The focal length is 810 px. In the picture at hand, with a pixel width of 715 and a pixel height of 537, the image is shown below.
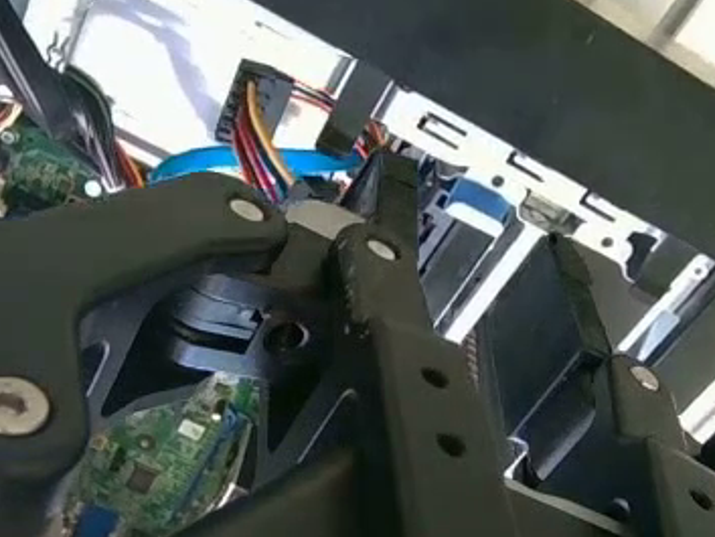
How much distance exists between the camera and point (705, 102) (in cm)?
18.1

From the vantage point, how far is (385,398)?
86 mm

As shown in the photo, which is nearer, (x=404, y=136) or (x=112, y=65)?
(x=404, y=136)

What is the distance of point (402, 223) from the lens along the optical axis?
0.140m

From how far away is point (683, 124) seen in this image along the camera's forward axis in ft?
0.604

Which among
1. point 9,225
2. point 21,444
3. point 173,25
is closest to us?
point 21,444

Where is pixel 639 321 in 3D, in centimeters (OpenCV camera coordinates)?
(8.0, 1.5, 22.2)

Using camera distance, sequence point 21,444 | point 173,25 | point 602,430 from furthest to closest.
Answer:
point 173,25
point 602,430
point 21,444

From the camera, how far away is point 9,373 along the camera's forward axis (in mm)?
73

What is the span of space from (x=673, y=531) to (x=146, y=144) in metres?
0.348

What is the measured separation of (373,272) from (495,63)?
86 millimetres

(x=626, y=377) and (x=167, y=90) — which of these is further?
(x=167, y=90)

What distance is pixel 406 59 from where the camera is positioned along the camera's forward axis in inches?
7.22

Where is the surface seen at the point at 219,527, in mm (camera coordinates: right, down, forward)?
(-12, 23, 72)

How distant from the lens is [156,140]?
1.288 feet

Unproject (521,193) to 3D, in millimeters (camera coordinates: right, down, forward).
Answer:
(44, -20, 213)

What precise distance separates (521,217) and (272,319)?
4.81 inches

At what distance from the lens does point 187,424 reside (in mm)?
462

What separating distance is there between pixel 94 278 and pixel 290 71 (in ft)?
0.379

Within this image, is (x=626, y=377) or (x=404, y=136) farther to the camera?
(x=404, y=136)

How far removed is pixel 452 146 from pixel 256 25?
0.179 feet

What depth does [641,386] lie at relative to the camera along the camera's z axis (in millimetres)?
122

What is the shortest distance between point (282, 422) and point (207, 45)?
0.286 m
